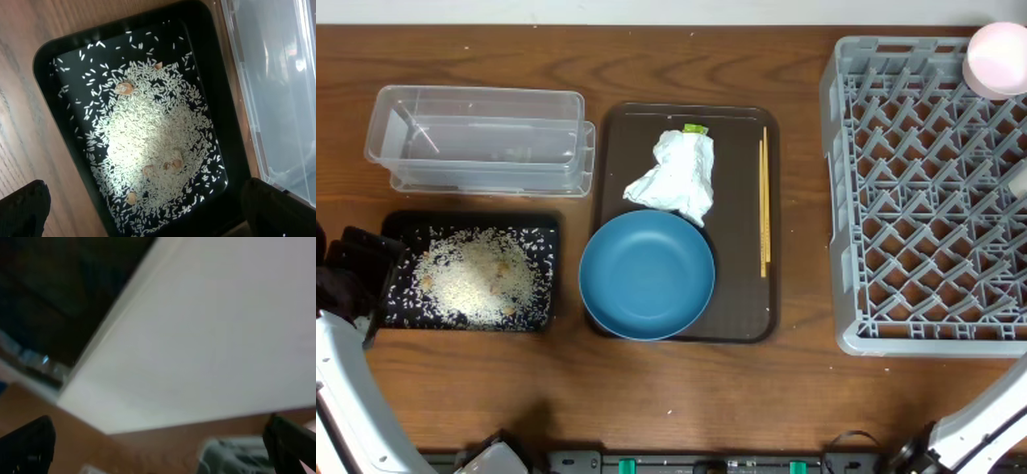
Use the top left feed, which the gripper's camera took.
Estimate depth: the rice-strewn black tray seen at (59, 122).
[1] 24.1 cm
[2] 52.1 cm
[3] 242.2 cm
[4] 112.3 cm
1
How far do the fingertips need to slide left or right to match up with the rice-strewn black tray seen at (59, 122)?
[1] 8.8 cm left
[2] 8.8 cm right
1
